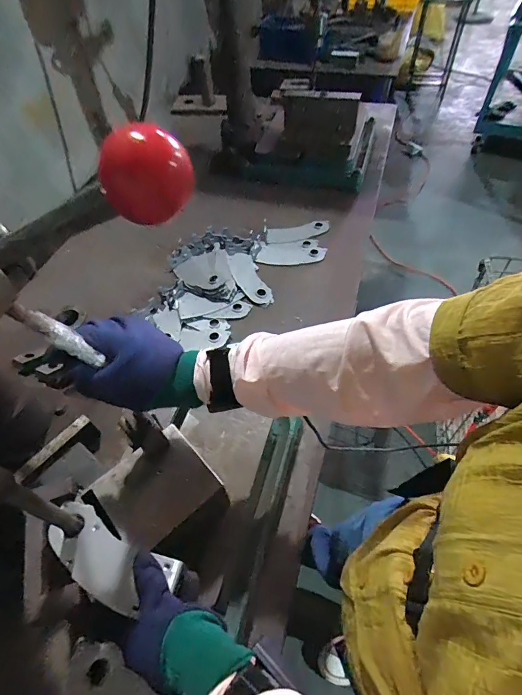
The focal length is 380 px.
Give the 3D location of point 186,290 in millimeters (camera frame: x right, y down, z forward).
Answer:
(-173, -132, 884)

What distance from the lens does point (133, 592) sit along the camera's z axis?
410 millimetres

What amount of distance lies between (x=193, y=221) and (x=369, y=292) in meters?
1.087

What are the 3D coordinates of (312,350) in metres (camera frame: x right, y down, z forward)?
(0.048, 0.002, 0.353)

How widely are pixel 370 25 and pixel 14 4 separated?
1.231m

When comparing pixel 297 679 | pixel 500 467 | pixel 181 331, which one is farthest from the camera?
pixel 297 679

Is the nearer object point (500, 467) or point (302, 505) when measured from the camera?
point (500, 467)

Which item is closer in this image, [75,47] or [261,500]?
[261,500]

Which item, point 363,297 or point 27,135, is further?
point 363,297

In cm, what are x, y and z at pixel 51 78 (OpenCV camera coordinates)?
(-71.4, -91.6, 130.1)

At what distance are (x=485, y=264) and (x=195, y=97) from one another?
4.360 ft

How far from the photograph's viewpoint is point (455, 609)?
0.221m

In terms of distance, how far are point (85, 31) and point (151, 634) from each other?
1.786 metres

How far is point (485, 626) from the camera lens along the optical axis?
7.85 inches

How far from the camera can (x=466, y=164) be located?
241.6 centimetres

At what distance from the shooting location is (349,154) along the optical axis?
1.057 meters

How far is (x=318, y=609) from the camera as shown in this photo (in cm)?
113.0

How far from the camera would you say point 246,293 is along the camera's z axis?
876 millimetres

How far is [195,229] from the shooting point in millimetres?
1063

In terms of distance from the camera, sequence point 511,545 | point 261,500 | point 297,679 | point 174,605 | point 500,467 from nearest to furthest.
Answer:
1. point 511,545
2. point 500,467
3. point 174,605
4. point 261,500
5. point 297,679

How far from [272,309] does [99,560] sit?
23.02 inches

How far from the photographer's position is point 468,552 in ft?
0.750

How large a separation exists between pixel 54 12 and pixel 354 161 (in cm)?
113.3
